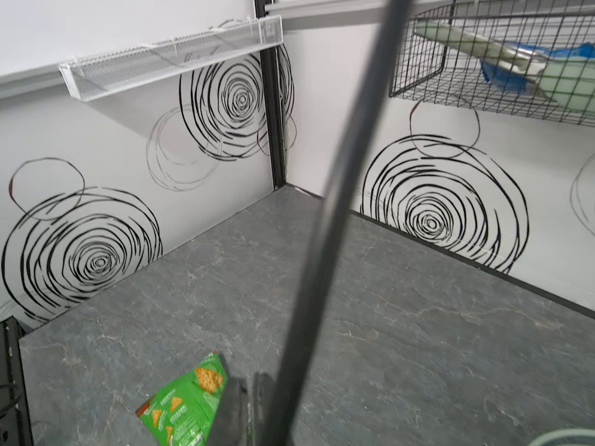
Which sits further from the lens, the surface at (395, 430) or the surface at (491, 354)?
Answer: surface at (491, 354)
Which sits further from the lens, the surface at (135, 166) or the surface at (376, 427)?
Answer: surface at (135, 166)
Which sits further from the lens, the surface at (410, 262) or the surface at (470, 313)?
Answer: surface at (410, 262)
What is the distance between the camera and the surface at (327, 98)? I need it in centimeters.
Answer: 75.3
Between the surface at (491, 354) and the surface at (395, 430), how far is it? I need it in centimeters.
Answer: 18.3
